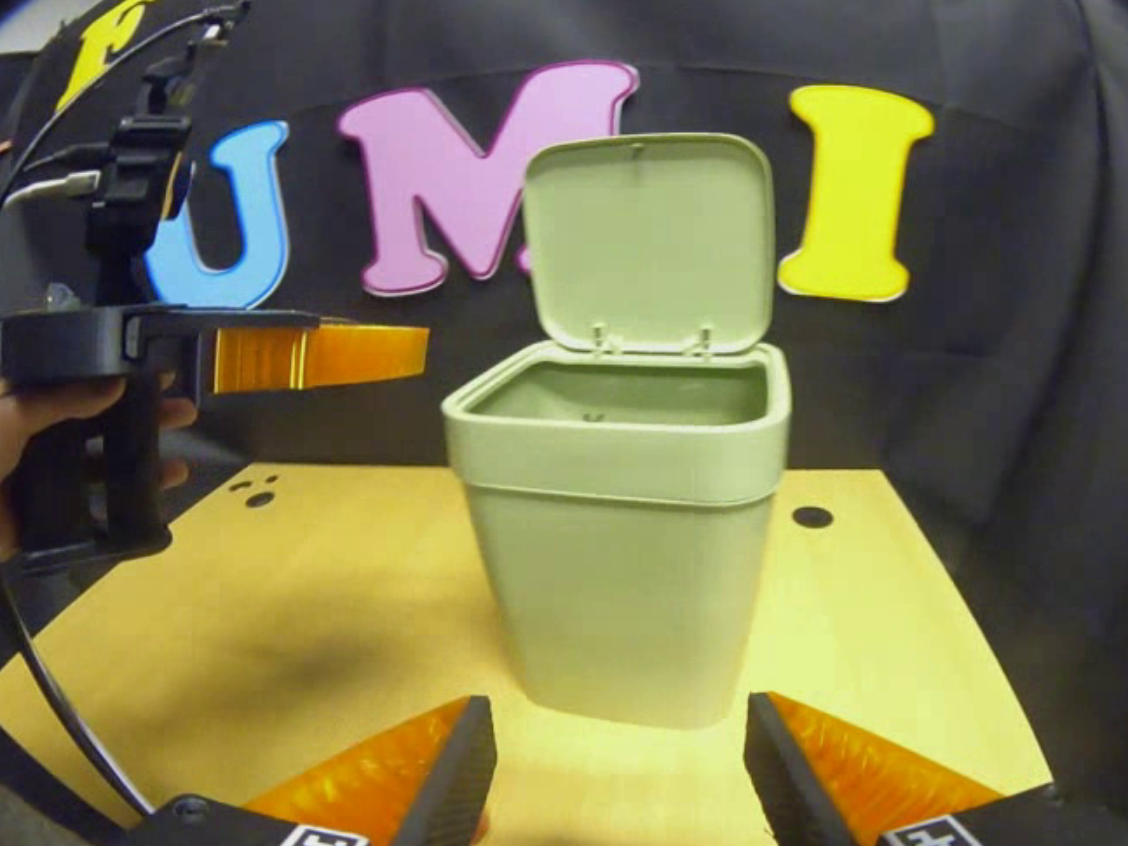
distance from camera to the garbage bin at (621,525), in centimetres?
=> 29.4 centimetres.
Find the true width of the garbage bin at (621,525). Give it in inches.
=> 7.0 inches.
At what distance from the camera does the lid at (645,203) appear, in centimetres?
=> 37.6 centimetres.
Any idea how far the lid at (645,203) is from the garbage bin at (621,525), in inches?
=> 10.8 inches.
